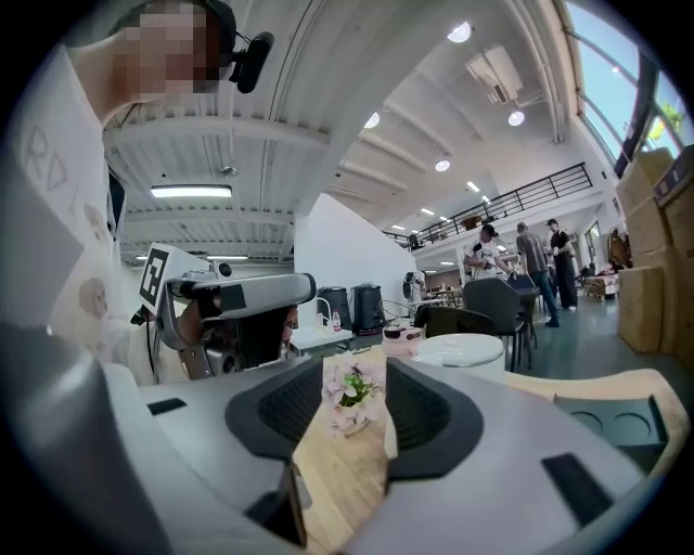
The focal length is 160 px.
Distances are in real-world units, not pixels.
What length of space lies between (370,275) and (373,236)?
1.081 m

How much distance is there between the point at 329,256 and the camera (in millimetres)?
3156

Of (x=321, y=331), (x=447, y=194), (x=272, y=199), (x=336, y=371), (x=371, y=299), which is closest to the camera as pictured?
(x=336, y=371)

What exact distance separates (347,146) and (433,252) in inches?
200.56

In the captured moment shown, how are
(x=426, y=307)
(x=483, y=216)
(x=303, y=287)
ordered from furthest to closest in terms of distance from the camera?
(x=483, y=216) > (x=426, y=307) > (x=303, y=287)

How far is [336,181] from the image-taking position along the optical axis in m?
5.546

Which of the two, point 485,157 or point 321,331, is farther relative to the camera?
point 485,157

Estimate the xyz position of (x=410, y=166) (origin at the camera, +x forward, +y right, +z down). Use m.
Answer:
(5.146, 2.204, -4.017)

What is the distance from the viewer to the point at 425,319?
102.5cm

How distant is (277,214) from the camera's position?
2835 millimetres

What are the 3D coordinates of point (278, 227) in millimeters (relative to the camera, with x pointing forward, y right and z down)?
(3369, -1583, -1084)

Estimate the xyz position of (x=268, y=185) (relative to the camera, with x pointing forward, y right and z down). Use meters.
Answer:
(2.098, -1.203, -1.334)

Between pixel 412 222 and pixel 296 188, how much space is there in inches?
263.88

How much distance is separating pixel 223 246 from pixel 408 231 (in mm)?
7640

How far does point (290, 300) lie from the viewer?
123mm

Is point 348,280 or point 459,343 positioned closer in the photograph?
point 459,343

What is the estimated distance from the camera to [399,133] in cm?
388.4

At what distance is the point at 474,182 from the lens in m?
4.794

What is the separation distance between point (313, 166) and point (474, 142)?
5.735m

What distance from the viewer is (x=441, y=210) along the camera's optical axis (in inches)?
265.89

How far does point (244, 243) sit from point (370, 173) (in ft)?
15.335

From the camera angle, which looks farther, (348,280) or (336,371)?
(348,280)

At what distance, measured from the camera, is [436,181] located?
5386mm
